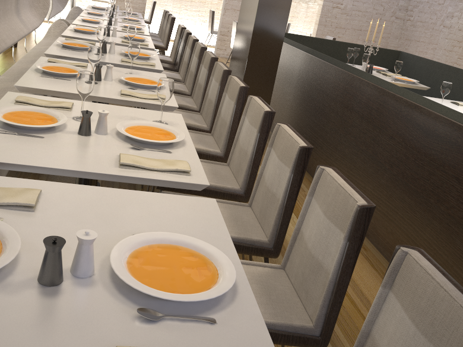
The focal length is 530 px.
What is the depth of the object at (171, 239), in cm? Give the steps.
Edges: (110, 254), (235, 279)
Physical size ≈ 32.3 cm
Size in pixels = √((235 − 110)² + (279 − 254)²) = 127 px
Depth = focal length × physical size ÷ size in pixels = 530 × 32.3 ÷ 127 = 134.8 cm
